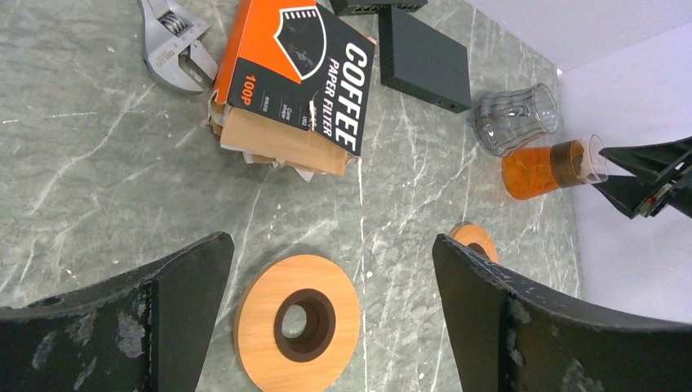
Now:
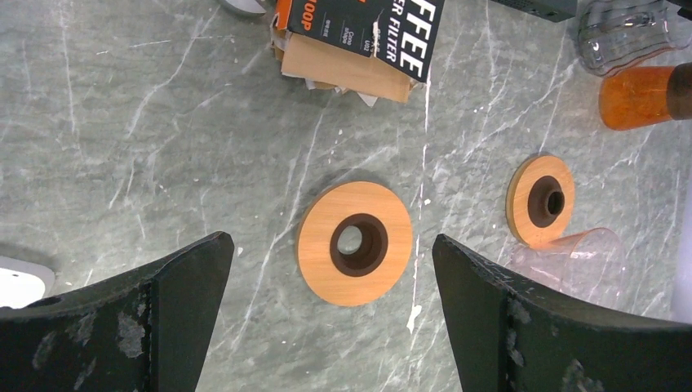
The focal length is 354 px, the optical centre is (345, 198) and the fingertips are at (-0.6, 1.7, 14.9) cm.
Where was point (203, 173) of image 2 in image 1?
[125, 254]
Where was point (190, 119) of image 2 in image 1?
[113, 194]
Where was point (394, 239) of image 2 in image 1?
[342, 315]
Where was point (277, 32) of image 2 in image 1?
[216, 107]
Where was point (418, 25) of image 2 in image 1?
[348, 106]
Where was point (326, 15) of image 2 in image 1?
[265, 93]
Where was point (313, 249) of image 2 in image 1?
[256, 333]
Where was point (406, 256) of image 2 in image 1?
[355, 333]
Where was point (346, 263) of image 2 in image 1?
[292, 347]
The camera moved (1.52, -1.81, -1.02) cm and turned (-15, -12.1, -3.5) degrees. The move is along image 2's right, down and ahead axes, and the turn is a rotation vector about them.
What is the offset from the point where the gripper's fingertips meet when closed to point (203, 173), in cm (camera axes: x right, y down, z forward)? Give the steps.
In image 1: (125, 254)
Lens distortion: small
Corrected for the turn = (125, 254) rotated by (15, 12.1, 3.5) degrees = (218, 149)
Shift in y = 149 − 173 = -24 px
Pixels from centre = 149 − 198 = -49 px
Depth = (focal length × move down − pixels from centre × move ahead) ÷ shift = (354 × (-1.81) − (-49) × (-1.02)) ÷ (-24) = (-640.74 − 49.98) ÷ (-24) = -690.72 ÷ (-24) = 28.8 cm
Right of the camera = (x − centre x) × depth ÷ focal length = (203 − 345) × 28.8 ÷ 354 = -11.6 cm
Down from the camera = (y − centre y) × depth ÷ focal length = (173 − 198) × 28.8 ÷ 354 = -2.0 cm
Offset = (right, down, depth) − fingertips = (-11.6, -2.0, 28.8) − (-0.6, 1.7, 14.9) = (-11.0, -3.7, 13.9) cm
Between the fingers? no
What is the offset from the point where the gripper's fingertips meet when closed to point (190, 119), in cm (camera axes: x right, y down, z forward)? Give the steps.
In image 1: (113, 194)
Lens distortion: small
Corrected for the turn = (113, 194) rotated by (15, 12.1, 3.5) degrees = (205, 93)
Shift in y = 93 − 119 = -26 px
Pixels from centre = 93 − 198 = -105 px
Depth = (focal length × move down − pixels from centre × move ahead) ÷ shift = (354 × (-1.81) − (-105) × (-1.02)) ÷ (-26) = (-640.74 − 107.1) ÷ (-26) = -747.84 ÷ (-26) = 28.8 cm
Right of the camera = (x − centre x) × depth ÷ focal length = (190 − 345) × 28.8 ÷ 354 = -12.6 cm
Down from the camera = (y − centre y) × depth ÷ focal length = (119 − 198) × 28.8 ÷ 354 = -6.4 cm
Offset = (right, down, depth) − fingertips = (-12.6, -6.4, 28.8) − (-0.6, 1.7, 14.9) = (-12.0, -8.1, 13.9) cm
Between the fingers? no
